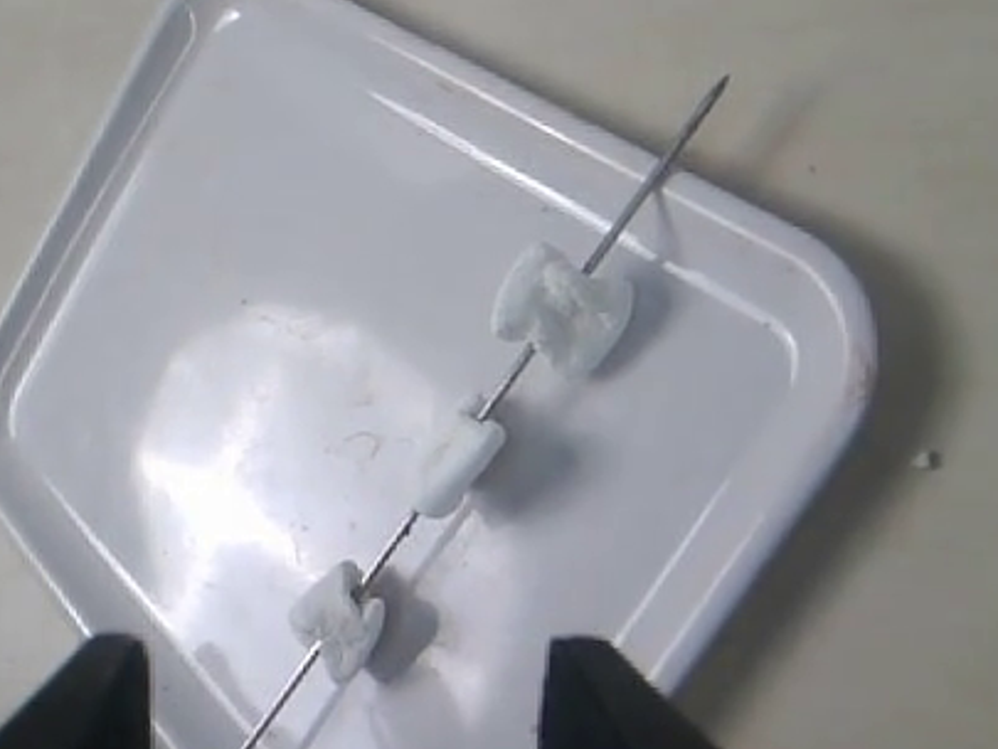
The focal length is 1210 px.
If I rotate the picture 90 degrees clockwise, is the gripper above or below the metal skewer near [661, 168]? above
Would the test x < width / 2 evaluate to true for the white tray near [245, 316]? yes
